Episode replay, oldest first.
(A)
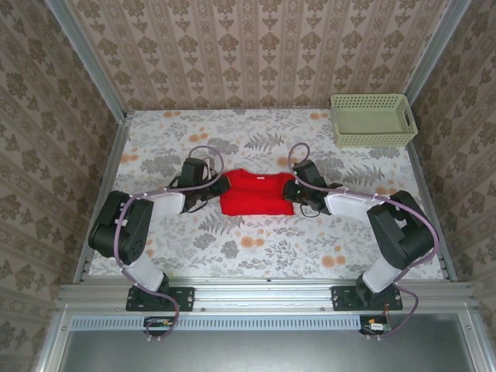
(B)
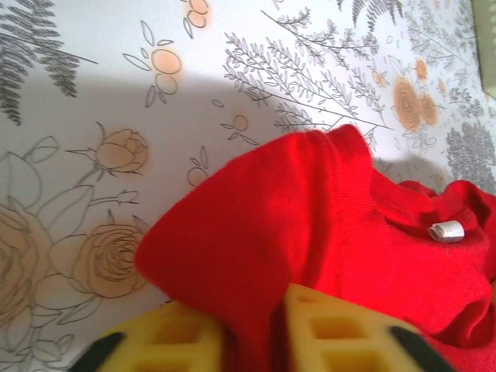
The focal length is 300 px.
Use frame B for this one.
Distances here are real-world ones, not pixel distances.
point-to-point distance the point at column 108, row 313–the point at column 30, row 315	0.9 inches
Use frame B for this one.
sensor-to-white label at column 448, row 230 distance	6.0 inches
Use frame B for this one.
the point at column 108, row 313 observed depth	4.1 inches
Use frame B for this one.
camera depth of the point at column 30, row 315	3.6 inches
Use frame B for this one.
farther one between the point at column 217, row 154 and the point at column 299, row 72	The point at column 299, row 72
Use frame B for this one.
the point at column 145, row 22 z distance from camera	4.9 inches
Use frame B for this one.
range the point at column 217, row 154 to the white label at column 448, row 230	4.8 inches
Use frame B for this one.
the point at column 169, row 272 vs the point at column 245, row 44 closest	The point at column 169, row 272
